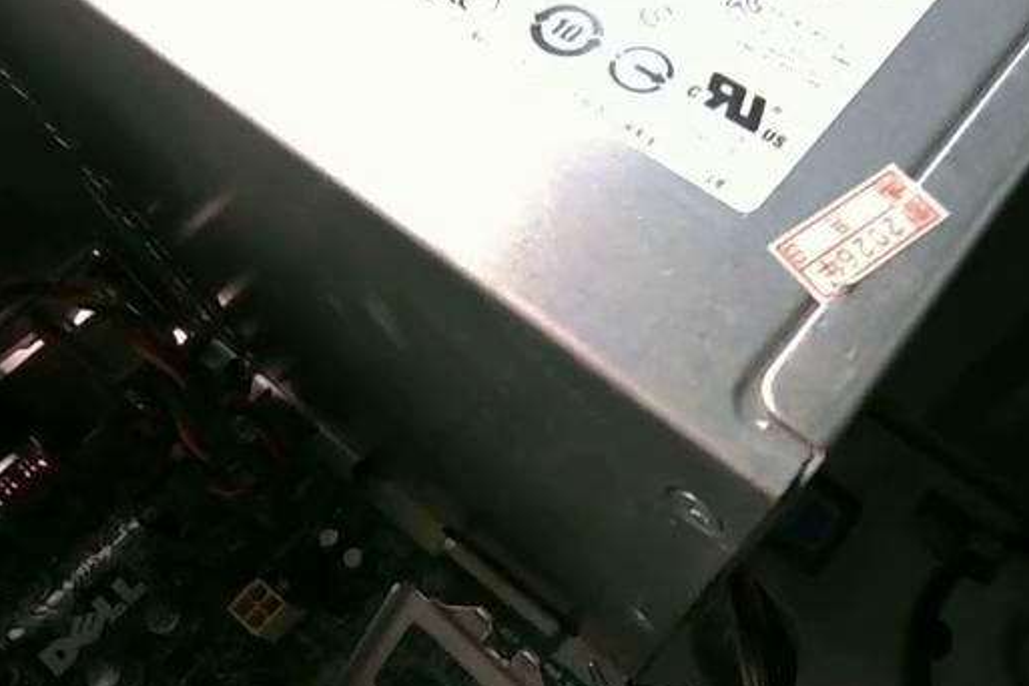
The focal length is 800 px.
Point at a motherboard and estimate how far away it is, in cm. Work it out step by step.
Pixel: (251, 674)
Edge pixels: (13, 670), (592, 670)
Span in the image = 592 - 13 = 579 px
True span ≈ 13.4 cm
Depth = focal length * true span / span in the image = 800 * 13.4 / 579 = 18.5 cm
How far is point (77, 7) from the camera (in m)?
0.077
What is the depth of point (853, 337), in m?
0.062
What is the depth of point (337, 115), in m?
0.070
